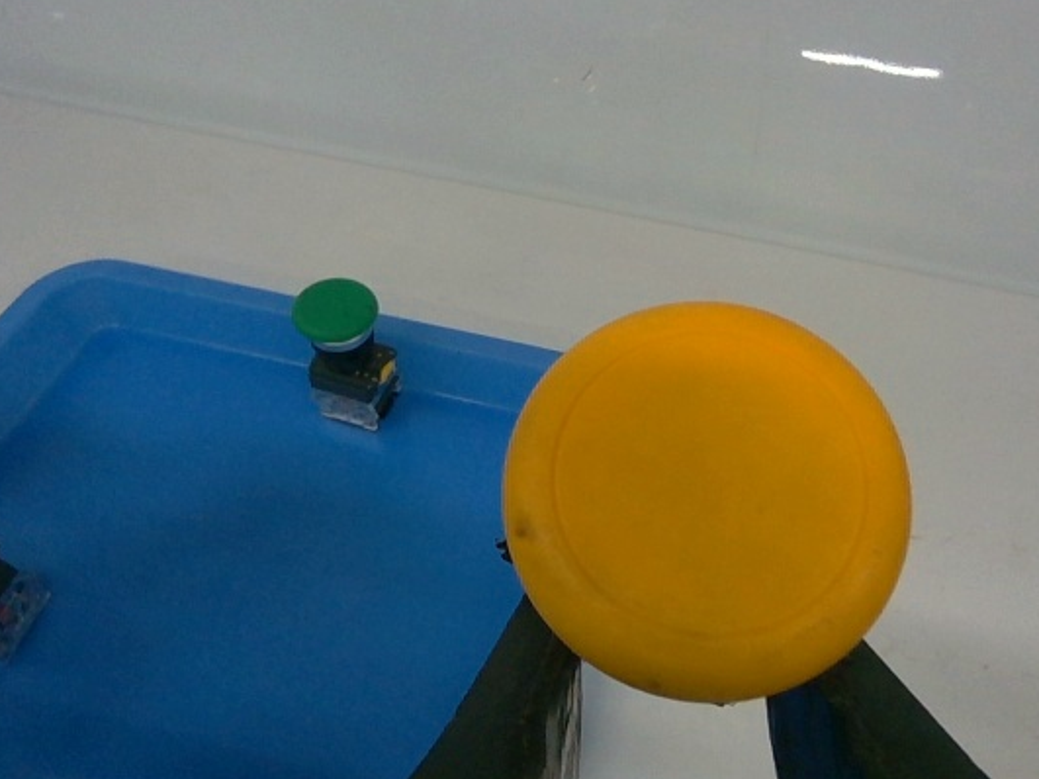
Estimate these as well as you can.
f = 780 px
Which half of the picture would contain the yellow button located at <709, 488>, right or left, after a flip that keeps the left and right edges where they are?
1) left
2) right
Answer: 2)
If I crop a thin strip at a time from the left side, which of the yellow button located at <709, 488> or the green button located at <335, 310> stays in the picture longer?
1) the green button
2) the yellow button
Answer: 2)
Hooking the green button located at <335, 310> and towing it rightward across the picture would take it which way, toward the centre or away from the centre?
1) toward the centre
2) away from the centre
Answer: 1)
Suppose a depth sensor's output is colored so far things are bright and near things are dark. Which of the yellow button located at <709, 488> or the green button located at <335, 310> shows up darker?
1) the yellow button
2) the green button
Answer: 1)
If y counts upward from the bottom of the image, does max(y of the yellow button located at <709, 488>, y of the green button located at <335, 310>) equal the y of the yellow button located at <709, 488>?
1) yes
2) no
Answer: 2)
